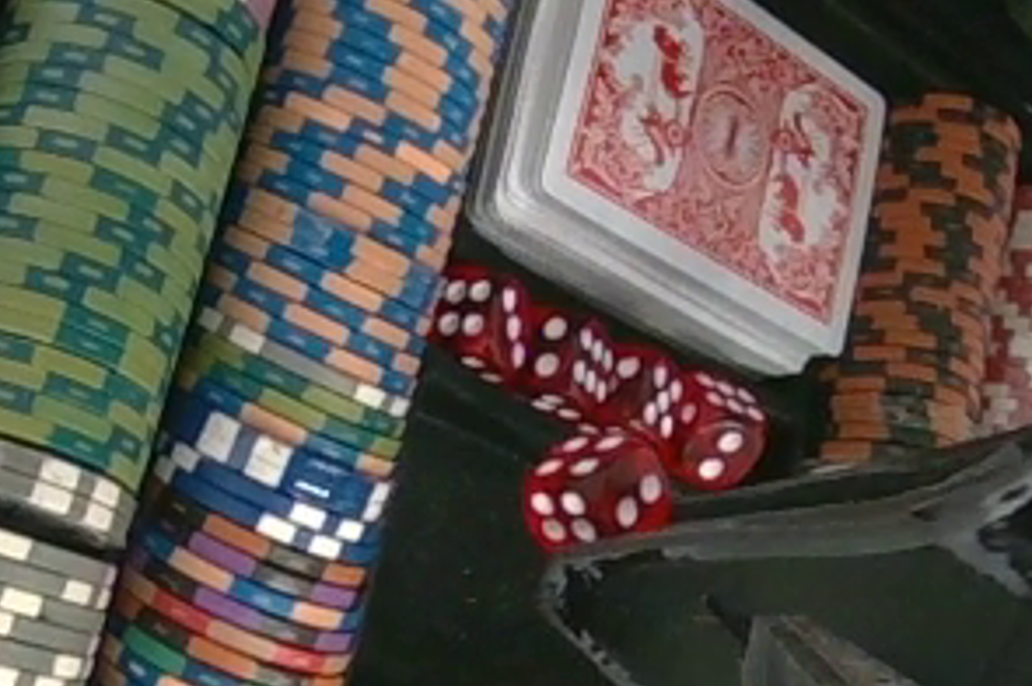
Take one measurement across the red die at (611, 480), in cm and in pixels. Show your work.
Physical span ≈ 2.4 cm
Edges: (525, 499), (661, 470)
Span in the image = √((661 − 525)² + (499 − 470)²) = 139 px
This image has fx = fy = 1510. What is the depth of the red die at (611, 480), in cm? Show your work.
Distance from the camera = focal length × physical span ÷ span in the image = 1510 × 2.4 ÷ 139 = 26.1 cm
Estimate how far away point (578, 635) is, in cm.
24.3
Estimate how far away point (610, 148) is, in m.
0.288
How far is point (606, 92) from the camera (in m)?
0.288
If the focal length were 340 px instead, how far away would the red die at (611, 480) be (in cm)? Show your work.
Distance from the camera = focal length × physical span ÷ span in the image = 340 × 2.4 ÷ 139 = 5.9 cm
